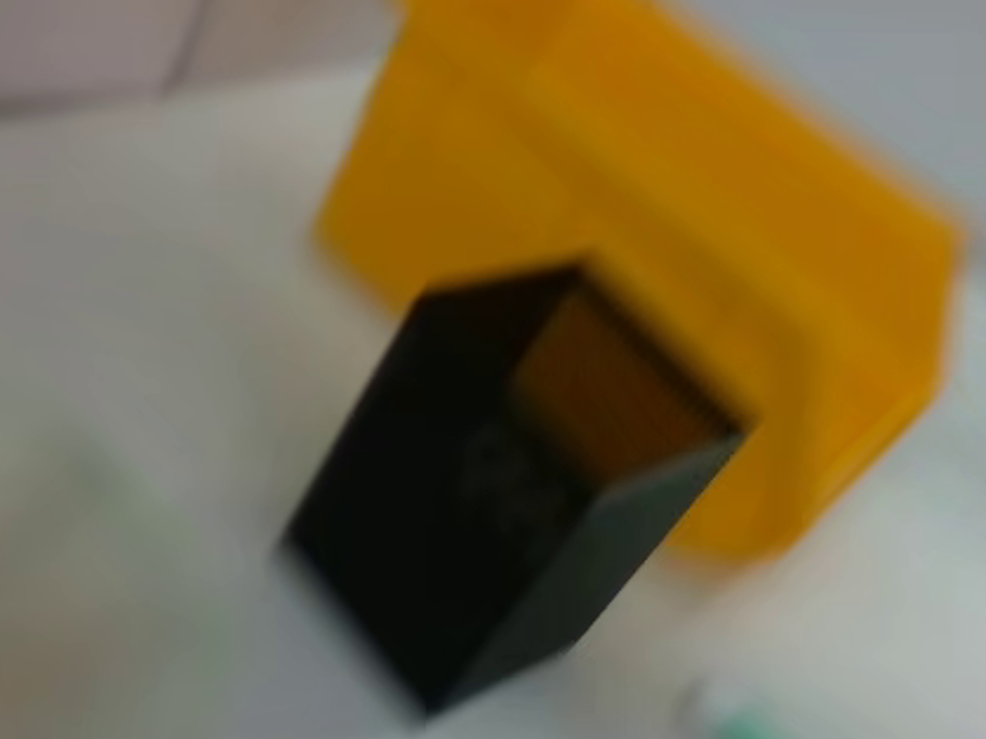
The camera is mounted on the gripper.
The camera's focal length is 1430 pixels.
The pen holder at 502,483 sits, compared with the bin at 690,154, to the left in the photo.
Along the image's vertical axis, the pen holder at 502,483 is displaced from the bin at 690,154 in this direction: down.
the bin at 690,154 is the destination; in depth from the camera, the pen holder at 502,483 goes farther
